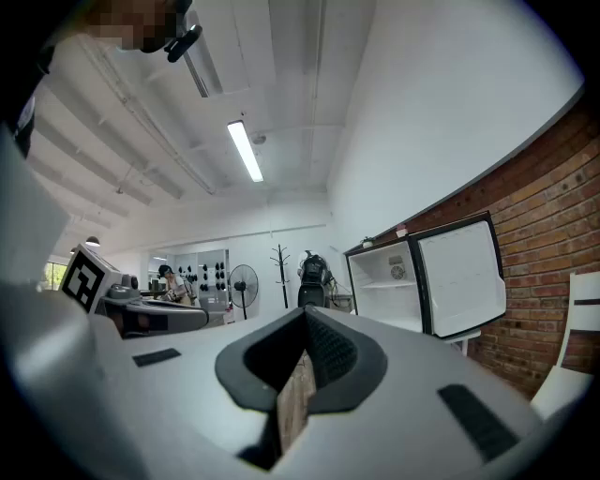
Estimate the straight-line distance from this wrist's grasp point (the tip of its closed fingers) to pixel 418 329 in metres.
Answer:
0.70

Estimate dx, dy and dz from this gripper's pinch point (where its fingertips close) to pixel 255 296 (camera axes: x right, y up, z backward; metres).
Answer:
(-0.943, -1.114, -2.520)

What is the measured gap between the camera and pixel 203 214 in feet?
10.05

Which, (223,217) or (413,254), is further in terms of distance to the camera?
(223,217)

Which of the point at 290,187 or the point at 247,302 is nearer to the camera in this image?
the point at 247,302

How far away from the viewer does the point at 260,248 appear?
2909mm

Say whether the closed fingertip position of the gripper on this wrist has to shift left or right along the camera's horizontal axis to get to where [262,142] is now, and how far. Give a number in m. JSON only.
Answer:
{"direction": "left", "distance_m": 0.541}

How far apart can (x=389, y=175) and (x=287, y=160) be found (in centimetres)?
188.7

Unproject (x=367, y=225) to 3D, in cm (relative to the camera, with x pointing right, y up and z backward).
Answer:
(81.6, 16.4, -171.3)

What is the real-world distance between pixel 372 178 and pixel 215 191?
342.4cm

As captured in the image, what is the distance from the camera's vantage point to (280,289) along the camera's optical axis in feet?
8.86

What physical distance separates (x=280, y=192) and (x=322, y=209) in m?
1.08

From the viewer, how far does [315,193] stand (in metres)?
3.30

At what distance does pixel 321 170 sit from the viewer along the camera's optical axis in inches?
106.76

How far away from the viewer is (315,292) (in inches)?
56.94

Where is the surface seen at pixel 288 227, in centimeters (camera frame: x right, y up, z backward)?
(-32.2, 23.8, -304.8)

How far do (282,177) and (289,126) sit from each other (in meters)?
1.20

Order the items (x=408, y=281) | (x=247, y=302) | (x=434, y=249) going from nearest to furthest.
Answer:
(x=434, y=249), (x=408, y=281), (x=247, y=302)

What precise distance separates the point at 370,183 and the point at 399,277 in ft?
3.78

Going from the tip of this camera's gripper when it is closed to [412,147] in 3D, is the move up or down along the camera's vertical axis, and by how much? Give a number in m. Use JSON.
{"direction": "up", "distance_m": 0.718}

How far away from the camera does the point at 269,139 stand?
192.2 cm

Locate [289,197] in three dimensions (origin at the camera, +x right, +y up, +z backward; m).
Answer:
(-0.326, 0.962, -3.238)

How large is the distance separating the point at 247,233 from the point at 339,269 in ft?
6.92

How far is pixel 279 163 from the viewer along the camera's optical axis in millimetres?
2455

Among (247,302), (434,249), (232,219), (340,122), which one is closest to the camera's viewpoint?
(434,249)

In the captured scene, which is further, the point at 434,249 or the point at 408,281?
the point at 408,281

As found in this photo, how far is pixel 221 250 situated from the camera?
3170mm
